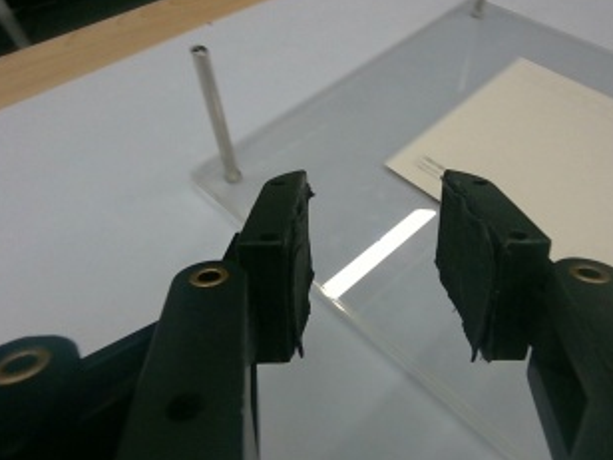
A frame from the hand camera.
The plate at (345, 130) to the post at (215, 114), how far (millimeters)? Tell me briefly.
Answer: The estimated distance from the post at (215, 114) to the plate at (345, 130) is 75 millimetres.
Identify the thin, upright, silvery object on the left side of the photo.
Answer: It is a metal post standing at the corner of a clear panel.
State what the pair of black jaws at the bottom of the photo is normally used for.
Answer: gripping and picking up objects
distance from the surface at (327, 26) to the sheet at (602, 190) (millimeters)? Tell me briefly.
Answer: The real-world distance between the surface at (327, 26) and the sheet at (602, 190) is approximately 209 millimetres.
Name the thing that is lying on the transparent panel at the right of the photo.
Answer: a flat cream-coloured rectangular sheet
